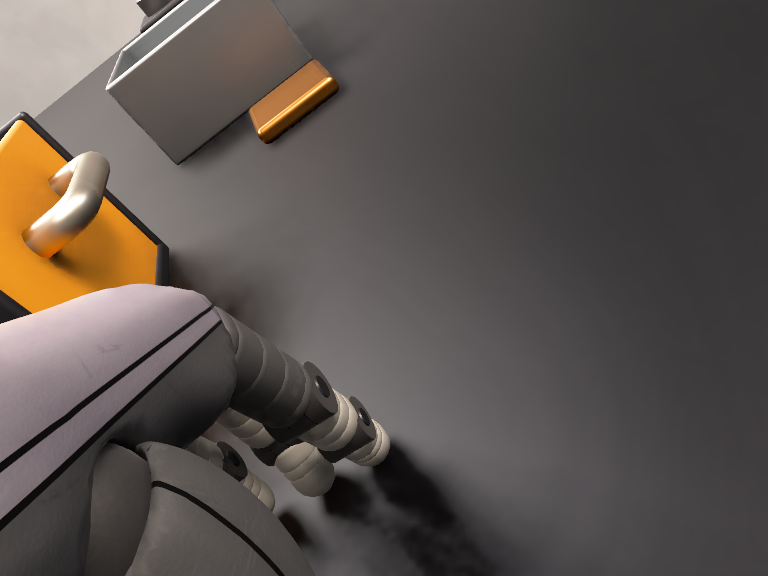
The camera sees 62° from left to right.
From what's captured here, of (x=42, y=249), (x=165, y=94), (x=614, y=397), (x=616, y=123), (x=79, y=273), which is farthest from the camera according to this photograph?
(x=165, y=94)

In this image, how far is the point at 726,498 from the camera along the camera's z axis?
13.8 centimetres

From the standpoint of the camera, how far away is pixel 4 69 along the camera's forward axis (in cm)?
339.7

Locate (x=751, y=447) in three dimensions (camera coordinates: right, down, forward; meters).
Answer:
(0.082, 0.036, 0.142)

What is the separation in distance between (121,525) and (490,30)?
1.230 ft

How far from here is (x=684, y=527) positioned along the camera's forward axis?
0.138 m

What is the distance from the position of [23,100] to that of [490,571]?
4.053 meters

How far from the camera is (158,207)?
516 mm

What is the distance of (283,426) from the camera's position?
15.5 centimetres

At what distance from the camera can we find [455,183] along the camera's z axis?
0.287 metres

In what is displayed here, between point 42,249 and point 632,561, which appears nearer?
point 632,561

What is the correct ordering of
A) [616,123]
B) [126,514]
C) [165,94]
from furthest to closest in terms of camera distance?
1. [165,94]
2. [616,123]
3. [126,514]

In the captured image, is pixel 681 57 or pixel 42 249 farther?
pixel 42 249

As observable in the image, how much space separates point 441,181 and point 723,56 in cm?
12.2

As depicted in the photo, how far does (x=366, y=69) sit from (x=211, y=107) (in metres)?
0.163

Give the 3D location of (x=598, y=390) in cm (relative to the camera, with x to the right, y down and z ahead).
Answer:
(5.9, 2.8, 17.3)

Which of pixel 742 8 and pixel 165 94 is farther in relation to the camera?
pixel 165 94

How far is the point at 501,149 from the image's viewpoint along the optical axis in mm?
285

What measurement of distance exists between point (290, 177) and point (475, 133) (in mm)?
140

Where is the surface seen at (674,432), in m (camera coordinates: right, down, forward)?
(0.071, 0.035, 0.154)

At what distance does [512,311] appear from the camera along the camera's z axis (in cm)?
21.2

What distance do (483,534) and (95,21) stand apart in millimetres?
3902

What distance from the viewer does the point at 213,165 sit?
510mm
